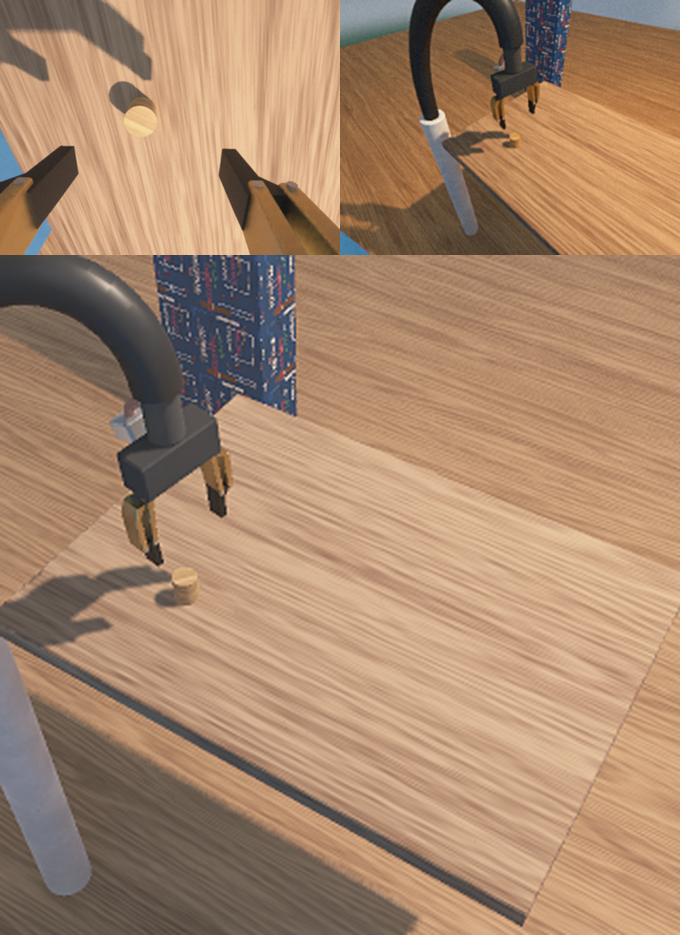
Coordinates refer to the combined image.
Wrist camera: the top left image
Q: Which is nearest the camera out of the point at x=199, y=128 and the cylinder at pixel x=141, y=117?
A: The cylinder at pixel x=141, y=117.
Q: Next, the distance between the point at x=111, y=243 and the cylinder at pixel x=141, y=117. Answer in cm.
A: 21.5 cm.
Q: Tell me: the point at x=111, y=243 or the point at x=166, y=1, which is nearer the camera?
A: The point at x=166, y=1.
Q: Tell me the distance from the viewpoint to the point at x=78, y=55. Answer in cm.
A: 19.7 cm.
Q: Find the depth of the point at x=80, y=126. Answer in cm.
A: 22.4 cm.
